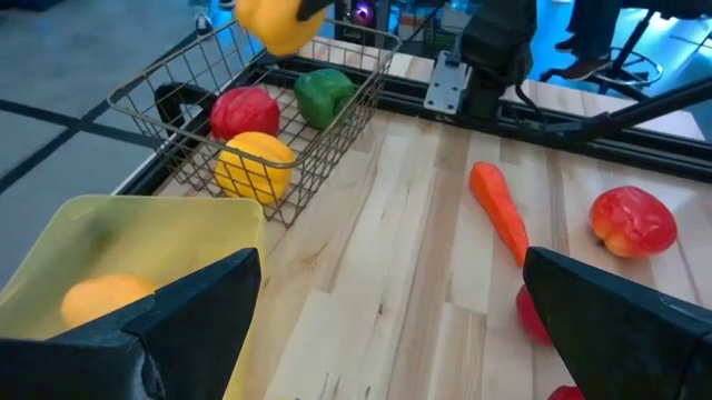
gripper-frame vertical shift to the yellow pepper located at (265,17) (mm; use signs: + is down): -101
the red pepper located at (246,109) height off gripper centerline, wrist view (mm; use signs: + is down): -14
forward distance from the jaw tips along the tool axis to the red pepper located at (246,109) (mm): 360
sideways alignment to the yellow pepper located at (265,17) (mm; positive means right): -91
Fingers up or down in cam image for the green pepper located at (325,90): up
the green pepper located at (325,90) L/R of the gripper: left
